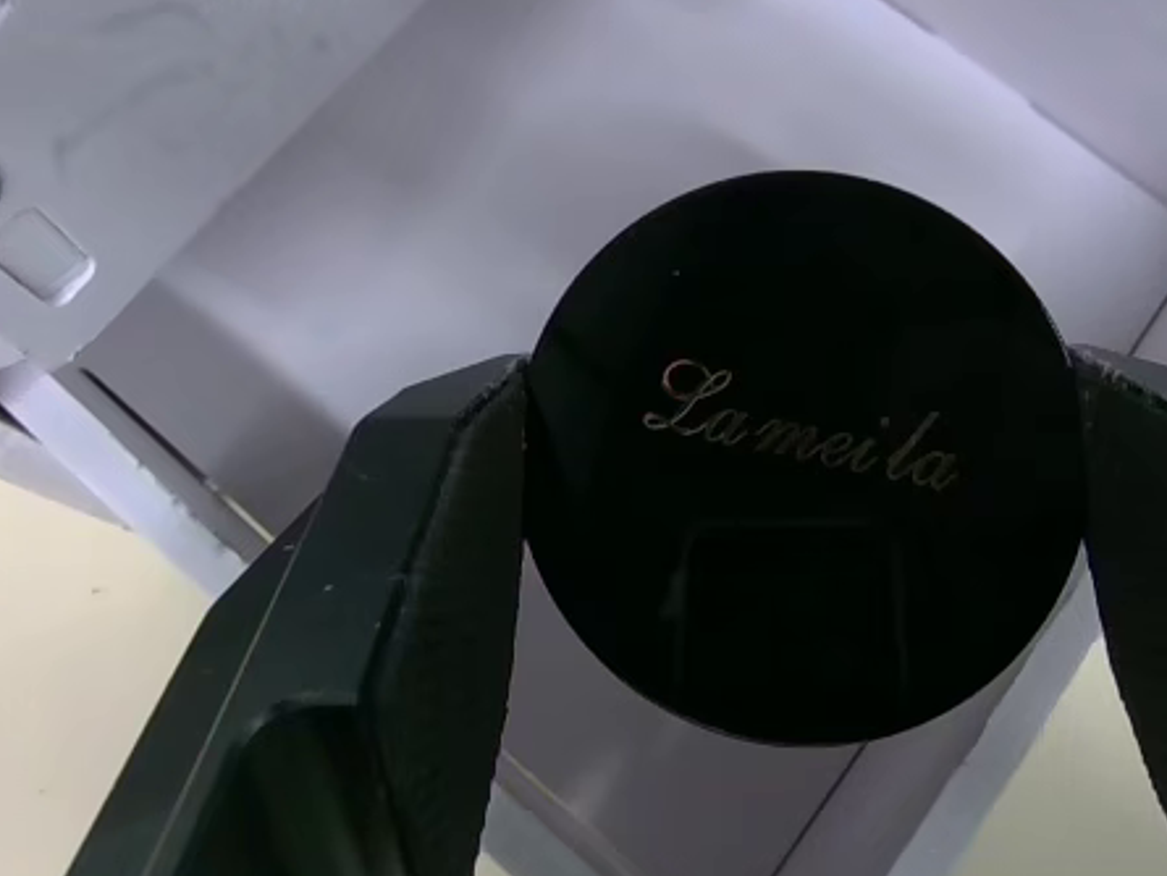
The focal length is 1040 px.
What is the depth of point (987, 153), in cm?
17.4
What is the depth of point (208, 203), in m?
0.105
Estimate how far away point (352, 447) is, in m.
0.072
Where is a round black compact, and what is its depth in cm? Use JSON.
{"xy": [809, 457], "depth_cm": 9.0}
